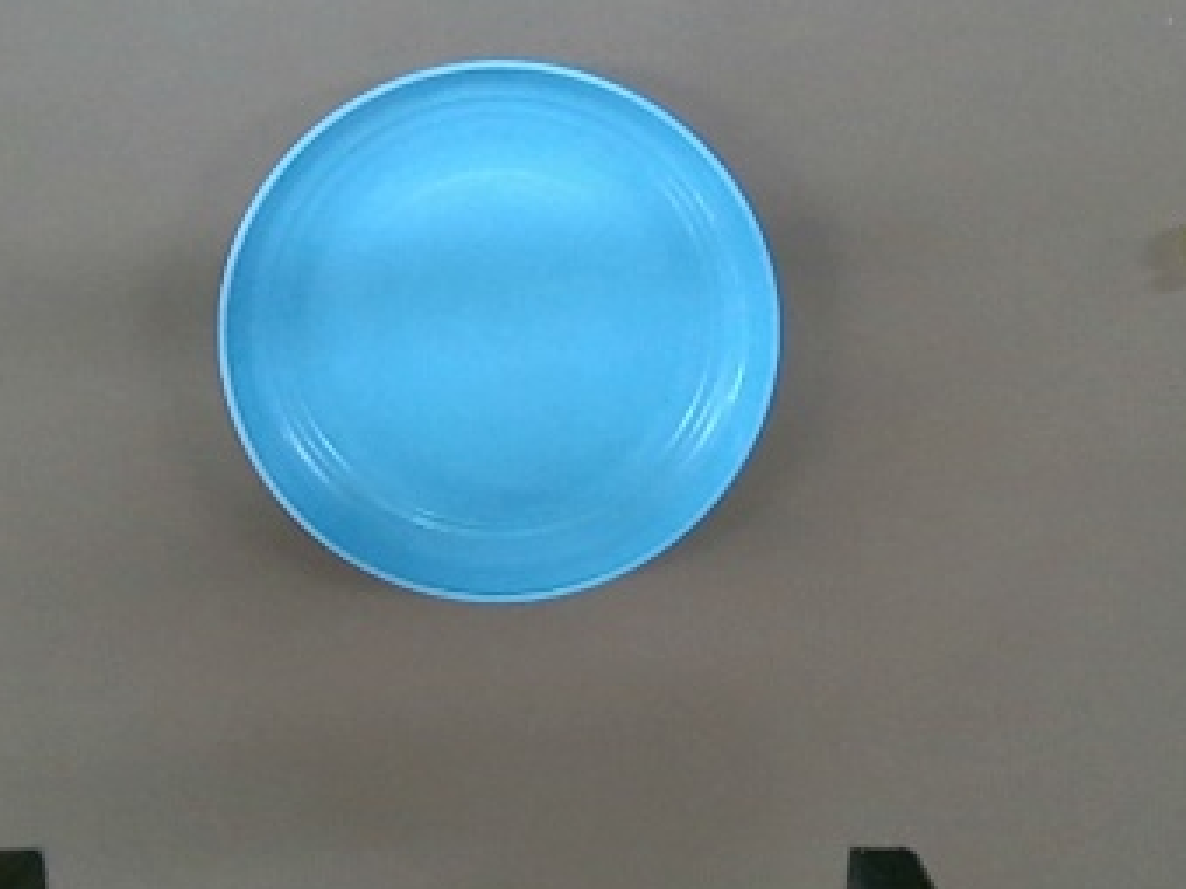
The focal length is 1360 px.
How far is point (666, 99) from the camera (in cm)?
48.1
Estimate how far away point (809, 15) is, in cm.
47.6
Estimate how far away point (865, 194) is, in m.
0.494
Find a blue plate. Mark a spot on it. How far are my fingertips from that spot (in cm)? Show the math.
Where the fingertips would meet: pixel (450, 878), depth ≈ 16.4 cm
Blue plate: pixel (505, 313), depth ≈ 49.2 cm
Ahead = object depth - fingertip depth = 49.2 - 16.4 = 32.8 cm
Right of the fingertips ≈ -0.1 cm
Down from the fingertips ≈ -8.1 cm
Distance = sqrt(ahead^2 + right^2 + down^2) = sqrt(32.8^2 + (-0.1)^2 + (-8.1)^2) = 33.8 cm
